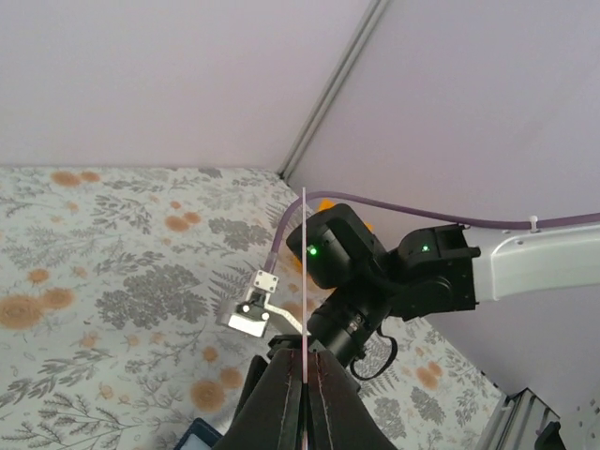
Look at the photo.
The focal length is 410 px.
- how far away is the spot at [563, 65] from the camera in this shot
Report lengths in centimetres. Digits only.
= 70.3
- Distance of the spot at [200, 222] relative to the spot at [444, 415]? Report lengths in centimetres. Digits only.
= 50.1
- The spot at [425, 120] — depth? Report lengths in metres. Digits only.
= 0.854
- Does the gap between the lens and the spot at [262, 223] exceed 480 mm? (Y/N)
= Y
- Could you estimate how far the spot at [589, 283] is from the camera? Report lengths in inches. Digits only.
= 13.4
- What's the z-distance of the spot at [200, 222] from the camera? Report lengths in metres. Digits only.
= 0.705
